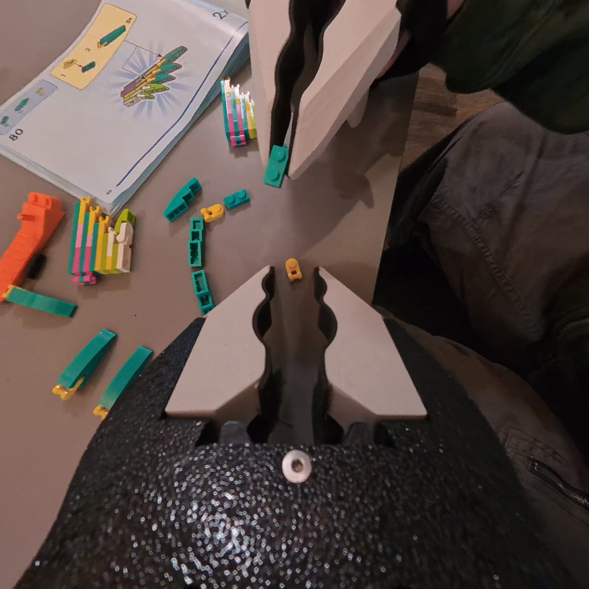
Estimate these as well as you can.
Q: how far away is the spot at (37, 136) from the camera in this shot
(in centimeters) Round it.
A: ~18 cm.
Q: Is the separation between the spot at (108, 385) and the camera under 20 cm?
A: Yes.
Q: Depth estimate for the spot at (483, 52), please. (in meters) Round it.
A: ~0.16 m.
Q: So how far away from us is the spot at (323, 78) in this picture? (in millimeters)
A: ~95 mm.
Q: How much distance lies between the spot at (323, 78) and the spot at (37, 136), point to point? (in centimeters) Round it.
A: ~21 cm.
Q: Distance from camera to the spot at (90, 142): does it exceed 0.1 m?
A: Yes.
